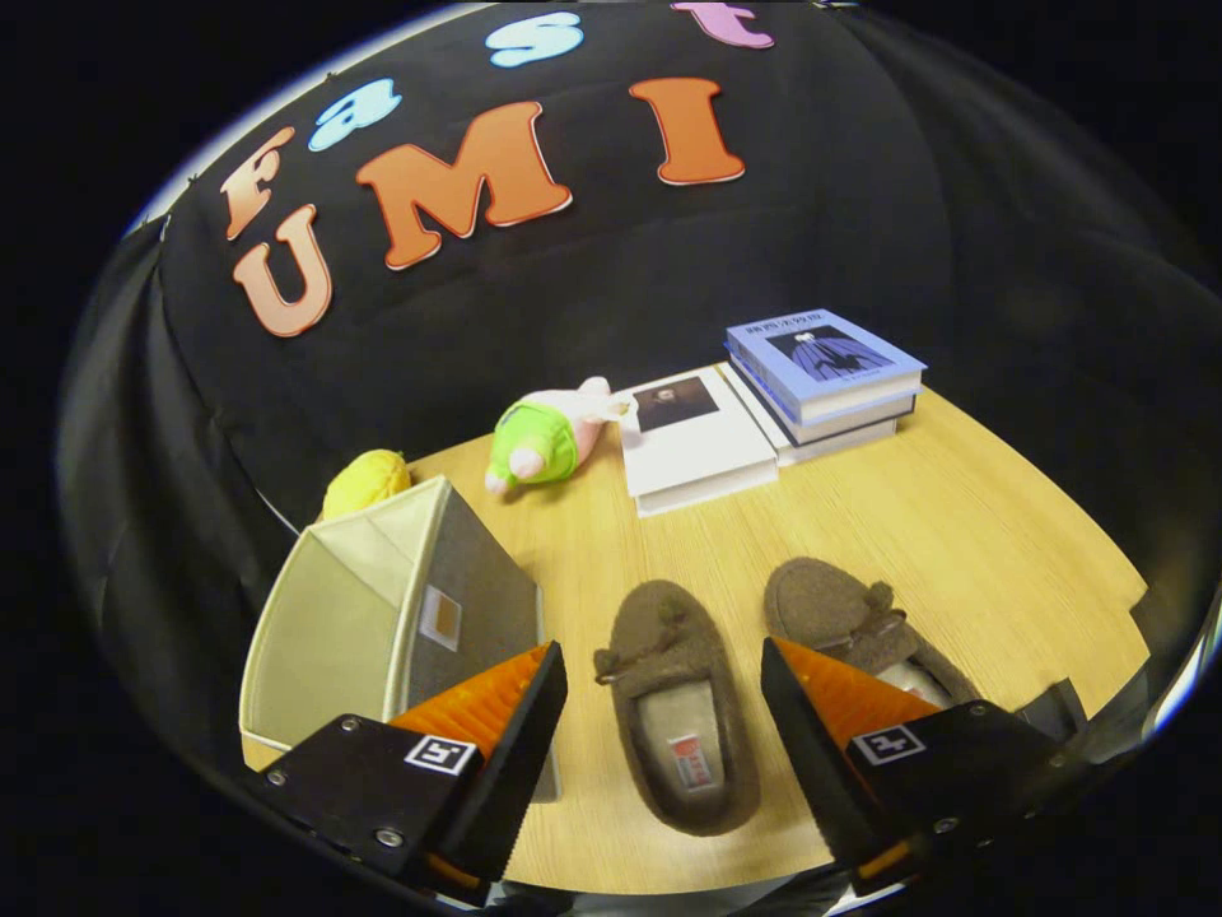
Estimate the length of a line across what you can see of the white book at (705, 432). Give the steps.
Actual size ≈ 15.7 cm
Opposite edges: (624, 457), (751, 419)
Size in the image = sqrt((751 - 624)^2 + (457 - 419)^2) = 133 px
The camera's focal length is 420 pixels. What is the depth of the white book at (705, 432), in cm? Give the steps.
Depth = focal length * actual size / size in the image = 420 * 15.7 / 133 = 49.6 cm
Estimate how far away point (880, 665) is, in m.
0.17
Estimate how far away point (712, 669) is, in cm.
21.8
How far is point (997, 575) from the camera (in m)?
0.25
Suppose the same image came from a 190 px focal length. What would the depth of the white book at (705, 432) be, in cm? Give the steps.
Depth = focal length * actual size / size in the image = 190 * 15.7 / 133 = 22.4 cm
